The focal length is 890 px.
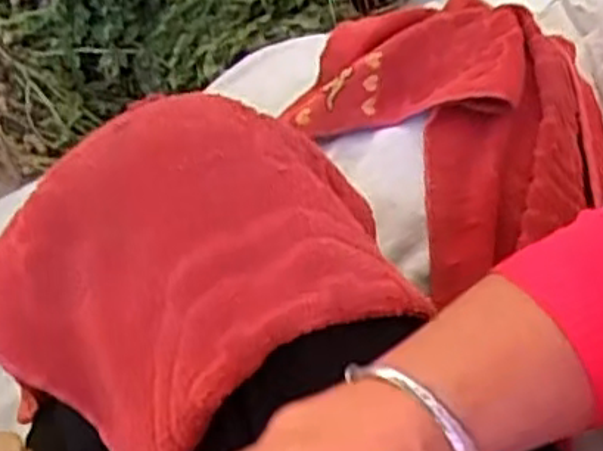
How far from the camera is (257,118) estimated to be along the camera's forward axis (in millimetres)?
434

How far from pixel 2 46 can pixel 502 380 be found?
1012mm

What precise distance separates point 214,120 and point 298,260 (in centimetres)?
7.9

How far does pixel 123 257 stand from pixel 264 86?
43.7cm

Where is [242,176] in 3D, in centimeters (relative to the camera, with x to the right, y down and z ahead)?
(-2.7, -2.3, 40.7)

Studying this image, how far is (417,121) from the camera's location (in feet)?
2.020

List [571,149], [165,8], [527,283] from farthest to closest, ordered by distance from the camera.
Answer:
[165,8] → [571,149] → [527,283]

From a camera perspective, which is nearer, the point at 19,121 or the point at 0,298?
the point at 0,298

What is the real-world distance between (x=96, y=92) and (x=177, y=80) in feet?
0.588

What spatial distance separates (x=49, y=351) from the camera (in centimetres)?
43.6

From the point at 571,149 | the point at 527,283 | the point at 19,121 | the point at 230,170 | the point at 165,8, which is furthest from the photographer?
the point at 19,121

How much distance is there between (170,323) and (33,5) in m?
0.965

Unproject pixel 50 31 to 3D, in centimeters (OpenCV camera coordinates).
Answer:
(-31.9, -24.7, 113.2)

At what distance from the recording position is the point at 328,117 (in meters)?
0.629

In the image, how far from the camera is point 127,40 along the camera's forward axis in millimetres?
1091

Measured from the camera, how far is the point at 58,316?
0.434m

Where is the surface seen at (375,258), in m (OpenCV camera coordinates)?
(0.035, 0.016, 0.417)

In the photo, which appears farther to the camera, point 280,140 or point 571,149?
point 571,149

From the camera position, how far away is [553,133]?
0.607 m

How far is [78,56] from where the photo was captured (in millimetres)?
1102

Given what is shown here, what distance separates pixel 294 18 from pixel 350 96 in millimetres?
413

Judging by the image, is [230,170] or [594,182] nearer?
[230,170]

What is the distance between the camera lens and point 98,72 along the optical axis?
1.111 meters
